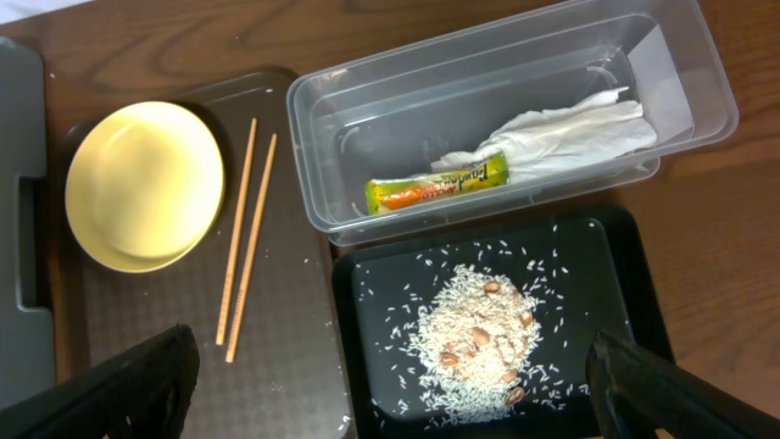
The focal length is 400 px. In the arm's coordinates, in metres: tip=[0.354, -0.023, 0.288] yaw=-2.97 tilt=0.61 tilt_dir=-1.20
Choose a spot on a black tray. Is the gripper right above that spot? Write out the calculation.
Black tray: pixel (605, 287)
Spot straight below the gripper: (428, 304)
Error right in the picture ≈ 0.162 m
Error up in the picture ≈ 0.018 m
Picture right, in the arm's axes = (cos(yaw), sin(yaw)) = (cos(-2.97), sin(-2.97)) = (-0.985, -0.171)
Picture up, in the arm's axes = (-sin(yaw), cos(yaw)) = (0.171, -0.985)
Move = error right × picture right + error up × picture up = 0.162 × (-0.985, -0.171) + 0.018 × (0.171, -0.985) = (-0.156, -0.045) m
New position = tip + move = (0.354, -0.023) + (-0.156, -0.045) = (0.198, -0.068) m
Distance to move = √((-0.156)² + (-0.045)²) = 0.162 m
Lined up (within 0.02 m)? 0.162 ≥ 0.02, so no
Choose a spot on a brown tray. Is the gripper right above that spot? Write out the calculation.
Brown tray: pixel (272, 395)
Spot straight below the gripper: (428, 304)
Error right in the picture ≈ -0.154 m
Error up in the picture ≈ -0.091 m
Picture right, in the arm's axes = (cos(yaw), sin(yaw)) = (cos(-2.97), sin(-2.97)) = (-0.985, -0.171)
Picture up, in the arm's axes = (-sin(yaw), cos(yaw)) = (0.171, -0.985)
Move = error right × picture right + error up × picture up = -0.154 × (-0.985, -0.171) + (-0.091) × (0.171, -0.985) = (0.136, 0.116) m
New position = tip + move = (0.354, -0.023) + (0.136, 0.116) = (0.490, 0.093) m
Distance to move = √(0.136² + 0.116²) = 0.179 m
Lined up (within 0.02 m)? 0.179 ≥ 0.02, so no
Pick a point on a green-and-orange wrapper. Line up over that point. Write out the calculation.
Green-and-orange wrapper: pixel (391, 194)
Spot straight below the gripper: (428, 304)
Error right in the picture ≈ -0.032 m
Error up in the picture ≈ 0.102 m
Picture right, in the arm's axes = (cos(yaw), sin(yaw)) = (cos(-2.97), sin(-2.97)) = (-0.985, -0.171)
Picture up, in the arm's axes = (-sin(yaw), cos(yaw)) = (0.171, -0.985)
Move = error right × picture right + error up × picture up = -0.032 × (-0.985, -0.171) + 0.102 × (0.171, -0.985) = (0.049, -0.095) m
New position = tip + move = (0.354, -0.023) + (0.049, -0.095) = (0.403, -0.118) m
Distance to move = √(0.049² + (-0.095)²) = 0.107 m
Lined up to begin with (within 0.02 m)? 0.107 ≥ 0.02, so no
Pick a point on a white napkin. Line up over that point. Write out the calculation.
White napkin: pixel (553, 140)
Spot straight below the gripper: (428, 304)
Error right in the picture ≈ 0.117 m
Error up in the picture ≈ 0.150 m
Picture right, in the arm's axes = (cos(yaw), sin(yaw)) = (cos(-2.97), sin(-2.97)) = (-0.985, -0.171)
Picture up, in the arm's axes = (-sin(yaw), cos(yaw)) = (0.171, -0.985)
Move = error right × picture right + error up × picture up = 0.117 × (-0.985, -0.171) + 0.150 × (0.171, -0.985) = (-0.090, -0.168) m
New position = tip + move = (0.354, -0.023) + (-0.090, -0.168) = (0.264, -0.191) m
Distance to move = √((-0.090)² + (-0.168)²) = 0.191 m
Lined up to begin with (within 0.02 m)? 0.191 ≥ 0.02, so no
